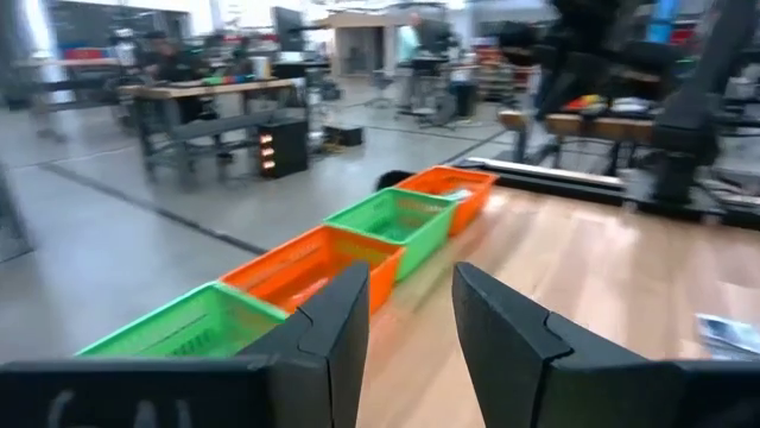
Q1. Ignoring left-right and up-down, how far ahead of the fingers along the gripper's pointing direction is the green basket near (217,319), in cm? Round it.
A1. 19 centimeters.

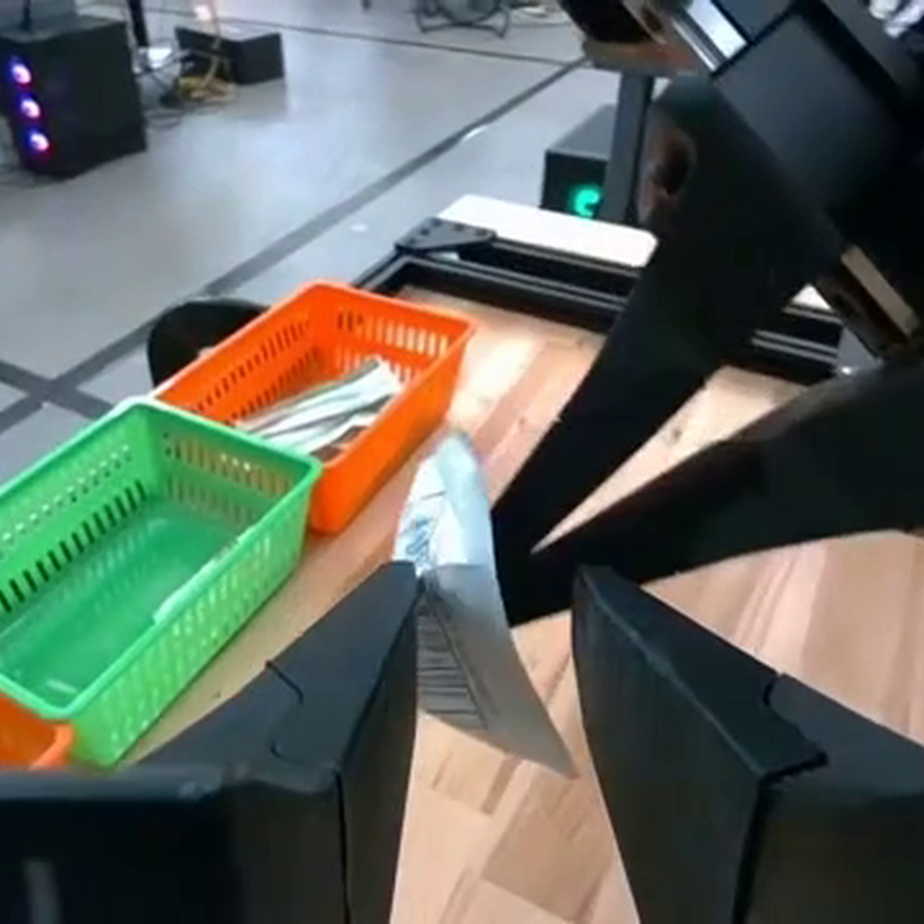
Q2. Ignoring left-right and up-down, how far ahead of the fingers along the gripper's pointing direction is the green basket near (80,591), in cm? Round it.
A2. 24 centimeters.

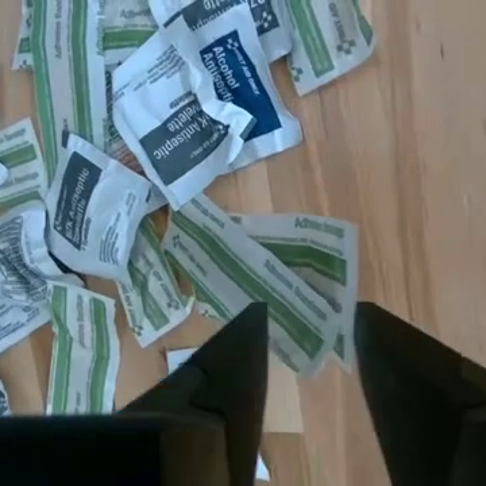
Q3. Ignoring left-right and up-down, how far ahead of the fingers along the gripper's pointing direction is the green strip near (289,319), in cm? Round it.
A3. 4 centimeters.

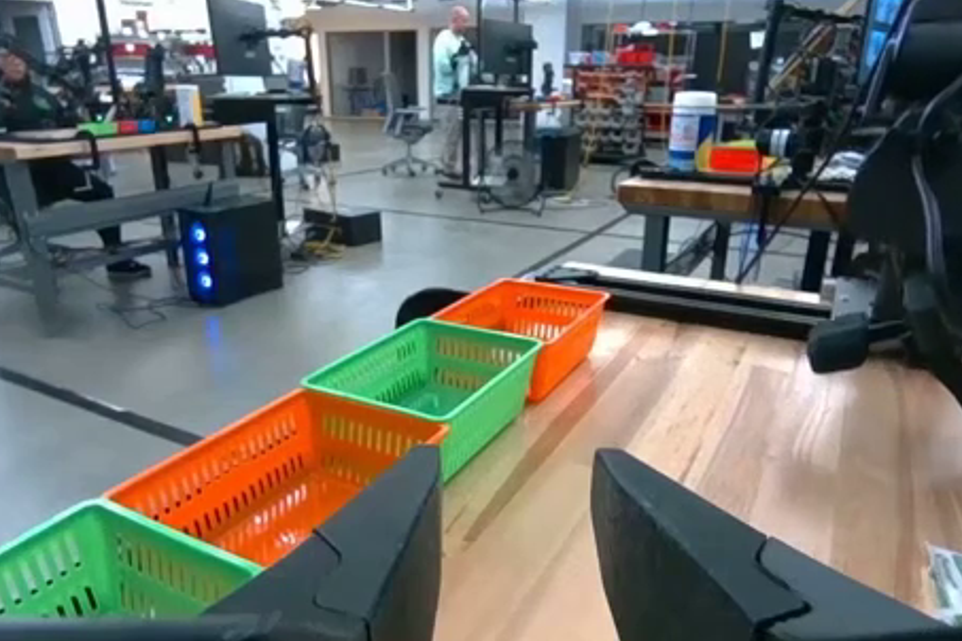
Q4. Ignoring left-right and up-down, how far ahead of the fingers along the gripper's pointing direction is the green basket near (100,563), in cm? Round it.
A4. 17 centimeters.

